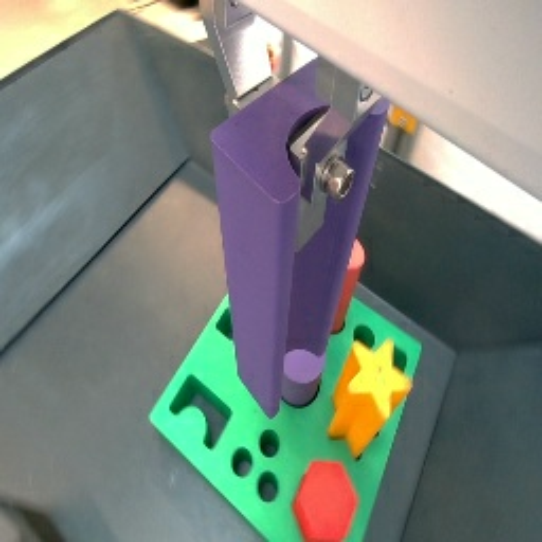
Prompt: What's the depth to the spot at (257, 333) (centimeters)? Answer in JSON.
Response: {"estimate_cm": 17.6}

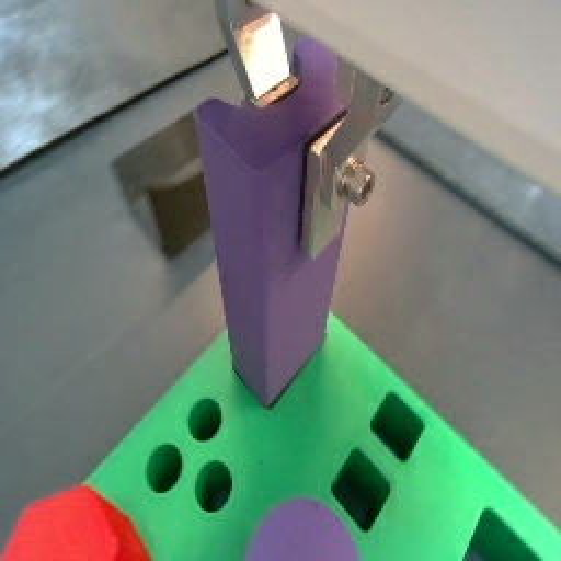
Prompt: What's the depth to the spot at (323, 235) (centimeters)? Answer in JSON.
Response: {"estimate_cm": 15.3}

